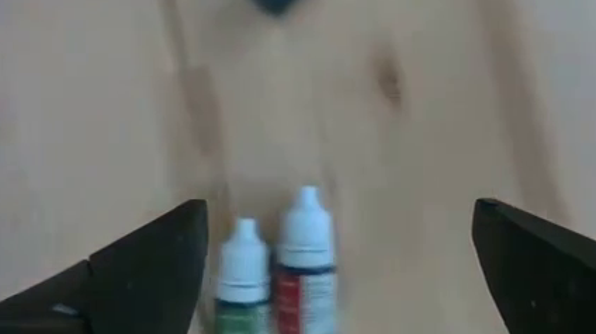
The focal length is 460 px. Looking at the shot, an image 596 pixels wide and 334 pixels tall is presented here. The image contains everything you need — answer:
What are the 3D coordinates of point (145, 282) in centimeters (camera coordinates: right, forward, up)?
(-2.4, 7.2, -1.8)

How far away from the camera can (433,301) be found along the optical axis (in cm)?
15.8

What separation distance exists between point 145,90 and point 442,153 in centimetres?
10.8

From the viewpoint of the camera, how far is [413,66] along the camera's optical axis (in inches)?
6.24

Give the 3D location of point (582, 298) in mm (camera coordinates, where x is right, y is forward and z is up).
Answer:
(47, 75, -22)

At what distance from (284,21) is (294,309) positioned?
9.8 centimetres

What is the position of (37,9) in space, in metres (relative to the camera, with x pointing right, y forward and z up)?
(-0.096, 0.168, 0.059)

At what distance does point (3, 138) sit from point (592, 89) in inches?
8.31

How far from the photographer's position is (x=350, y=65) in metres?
0.160

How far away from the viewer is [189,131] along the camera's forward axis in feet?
0.539

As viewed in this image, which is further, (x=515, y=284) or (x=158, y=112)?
(x=158, y=112)

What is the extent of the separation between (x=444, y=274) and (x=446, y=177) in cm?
3.3

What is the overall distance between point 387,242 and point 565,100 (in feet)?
0.259

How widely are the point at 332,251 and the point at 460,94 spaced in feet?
0.230

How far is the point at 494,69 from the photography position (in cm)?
15.6

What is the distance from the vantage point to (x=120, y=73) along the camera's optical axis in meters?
0.166

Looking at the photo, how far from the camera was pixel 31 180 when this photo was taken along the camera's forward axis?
6.62 inches

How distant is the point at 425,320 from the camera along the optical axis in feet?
0.521

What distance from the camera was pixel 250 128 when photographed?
16.3cm

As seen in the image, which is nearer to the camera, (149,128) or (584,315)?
(584,315)

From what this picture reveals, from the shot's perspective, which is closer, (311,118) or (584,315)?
(584,315)
